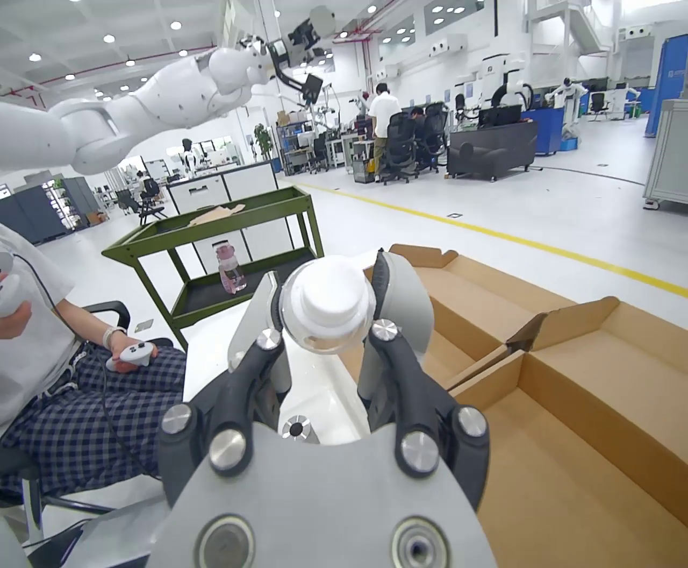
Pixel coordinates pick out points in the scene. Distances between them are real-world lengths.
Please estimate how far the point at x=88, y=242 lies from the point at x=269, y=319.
558.9 cm
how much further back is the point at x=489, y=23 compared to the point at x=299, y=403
351.2 cm
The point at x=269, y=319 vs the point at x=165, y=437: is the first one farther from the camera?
Yes
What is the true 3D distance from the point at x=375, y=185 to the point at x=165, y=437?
413.0 cm
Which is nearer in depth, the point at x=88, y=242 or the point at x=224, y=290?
The point at x=224, y=290
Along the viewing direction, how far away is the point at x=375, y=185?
390.2 cm
